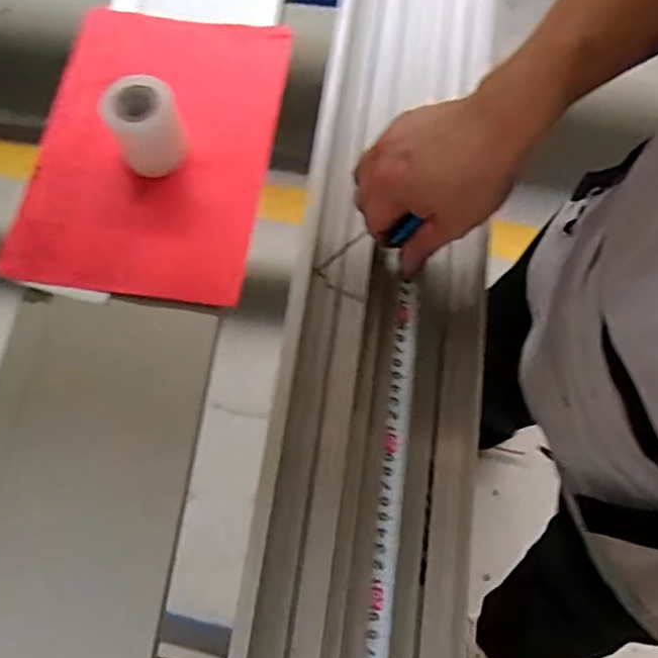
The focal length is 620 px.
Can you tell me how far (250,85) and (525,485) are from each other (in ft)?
3.469

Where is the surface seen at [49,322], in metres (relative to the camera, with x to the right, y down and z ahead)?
(-0.238, -0.005, 0.528)

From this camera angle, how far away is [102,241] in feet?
1.757

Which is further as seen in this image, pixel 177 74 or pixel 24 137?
pixel 24 137

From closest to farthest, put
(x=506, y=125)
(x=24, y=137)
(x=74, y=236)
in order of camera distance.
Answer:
(x=506, y=125)
(x=74, y=236)
(x=24, y=137)

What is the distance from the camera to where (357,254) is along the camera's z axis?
519 mm

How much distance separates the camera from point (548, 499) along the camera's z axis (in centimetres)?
133.1

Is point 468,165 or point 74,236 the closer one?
point 468,165

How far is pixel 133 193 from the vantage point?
556 millimetres

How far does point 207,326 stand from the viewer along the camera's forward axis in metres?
0.527

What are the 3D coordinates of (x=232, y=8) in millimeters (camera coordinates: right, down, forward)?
(-169, -563, 1095)

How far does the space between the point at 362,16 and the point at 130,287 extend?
36.1cm

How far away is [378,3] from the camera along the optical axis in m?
0.643

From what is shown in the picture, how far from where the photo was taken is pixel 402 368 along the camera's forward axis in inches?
17.93

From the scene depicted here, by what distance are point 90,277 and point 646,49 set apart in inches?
17.51

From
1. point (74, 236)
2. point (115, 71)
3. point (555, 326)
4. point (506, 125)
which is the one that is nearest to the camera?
point (506, 125)

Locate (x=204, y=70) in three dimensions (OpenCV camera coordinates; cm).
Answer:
(-12.0, -25.0, 60.2)

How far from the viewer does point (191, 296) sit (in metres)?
0.525

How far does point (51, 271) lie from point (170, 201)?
0.118 meters

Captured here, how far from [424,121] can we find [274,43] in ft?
0.787

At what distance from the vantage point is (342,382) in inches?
21.06

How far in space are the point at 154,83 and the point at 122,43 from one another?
4.67 inches

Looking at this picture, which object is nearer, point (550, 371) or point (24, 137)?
point (550, 371)
